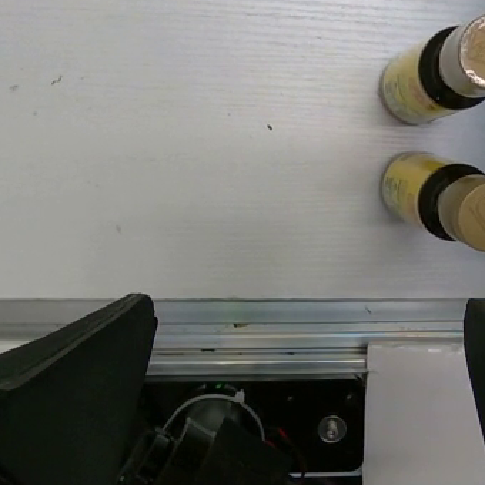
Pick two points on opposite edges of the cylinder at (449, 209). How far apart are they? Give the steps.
True size ≈ 3.5 cm
Edge pixels: (436, 236), (472, 166)
Size in pixels = √((472 − 436)² + (236 − 166)²) = 79 px
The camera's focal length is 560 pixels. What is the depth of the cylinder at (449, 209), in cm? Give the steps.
Distance = focal length × true size ÷ size in pixels = 560 × 3.5 ÷ 79 = 24.8 cm
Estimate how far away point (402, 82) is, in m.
0.28
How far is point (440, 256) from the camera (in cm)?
37.2
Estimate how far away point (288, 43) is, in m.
0.34
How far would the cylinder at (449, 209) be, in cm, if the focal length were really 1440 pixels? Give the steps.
Distance = focal length × true size ÷ size in pixels = 1440 × 3.5 ÷ 79 = 63.8 cm
